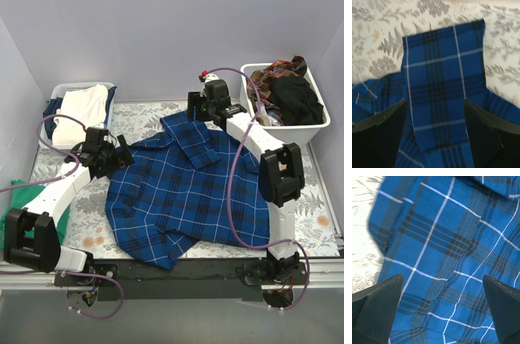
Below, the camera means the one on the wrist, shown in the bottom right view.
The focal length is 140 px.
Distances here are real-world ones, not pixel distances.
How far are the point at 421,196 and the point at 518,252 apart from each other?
25.3 cm

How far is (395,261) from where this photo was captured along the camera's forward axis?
0.221 metres

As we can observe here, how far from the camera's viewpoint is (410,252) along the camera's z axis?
22.5cm

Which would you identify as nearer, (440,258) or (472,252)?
(440,258)

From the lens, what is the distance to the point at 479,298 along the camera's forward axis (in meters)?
0.306

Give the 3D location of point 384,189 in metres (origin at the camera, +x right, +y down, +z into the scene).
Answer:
(-0.075, -0.101, 0.201)

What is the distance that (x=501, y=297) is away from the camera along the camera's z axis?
3.92 inches

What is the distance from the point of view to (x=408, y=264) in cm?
22.6

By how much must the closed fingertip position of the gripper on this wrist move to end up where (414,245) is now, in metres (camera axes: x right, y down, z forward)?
(-0.043, -0.042, 0.076)

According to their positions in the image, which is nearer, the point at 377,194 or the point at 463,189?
the point at 377,194

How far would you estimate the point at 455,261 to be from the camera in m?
0.258

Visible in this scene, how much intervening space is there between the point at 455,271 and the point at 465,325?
0.444 ft

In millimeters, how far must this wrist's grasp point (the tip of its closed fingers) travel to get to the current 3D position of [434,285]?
108

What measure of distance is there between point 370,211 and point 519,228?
294 mm

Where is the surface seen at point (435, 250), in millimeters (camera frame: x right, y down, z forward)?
(-1, -16, 237)

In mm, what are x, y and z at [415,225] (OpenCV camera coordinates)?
(-33, -55, 220)

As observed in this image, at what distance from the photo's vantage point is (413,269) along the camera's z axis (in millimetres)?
230

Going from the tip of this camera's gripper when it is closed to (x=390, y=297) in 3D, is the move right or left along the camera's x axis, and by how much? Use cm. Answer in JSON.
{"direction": "left", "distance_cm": 4.6}

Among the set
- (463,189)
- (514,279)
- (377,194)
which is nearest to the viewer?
(377,194)

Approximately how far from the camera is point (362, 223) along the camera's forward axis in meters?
0.210

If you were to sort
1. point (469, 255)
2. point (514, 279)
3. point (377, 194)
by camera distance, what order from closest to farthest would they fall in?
point (377, 194), point (469, 255), point (514, 279)

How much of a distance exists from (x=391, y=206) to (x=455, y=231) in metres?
0.109

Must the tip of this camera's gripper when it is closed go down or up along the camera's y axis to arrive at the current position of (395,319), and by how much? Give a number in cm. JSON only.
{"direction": "down", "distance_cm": 8.3}

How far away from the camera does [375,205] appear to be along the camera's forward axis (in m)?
0.202

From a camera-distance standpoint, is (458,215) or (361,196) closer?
(361,196)

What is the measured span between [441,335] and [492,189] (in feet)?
0.986

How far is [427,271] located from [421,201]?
0.371 ft
